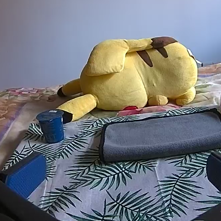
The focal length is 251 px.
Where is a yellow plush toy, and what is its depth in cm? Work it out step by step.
Location: (135, 78)
Edges: (124, 39), (132, 106)
Size in pixels = sqrt((132 - 124)^2 + (106 - 39)^2) = 67 px
True size: about 22.2 cm
Depth = focal length * true size / size in pixels = 251 * 22.2 / 67 = 83.2 cm
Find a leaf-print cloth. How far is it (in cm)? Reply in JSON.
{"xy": [126, 186], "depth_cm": 42.1}
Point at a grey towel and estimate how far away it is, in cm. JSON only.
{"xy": [167, 134], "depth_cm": 56.4}
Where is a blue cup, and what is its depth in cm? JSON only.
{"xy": [50, 126], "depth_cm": 58.0}
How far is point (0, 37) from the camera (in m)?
1.764
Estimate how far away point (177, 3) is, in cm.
173.0
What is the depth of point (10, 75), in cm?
187.3
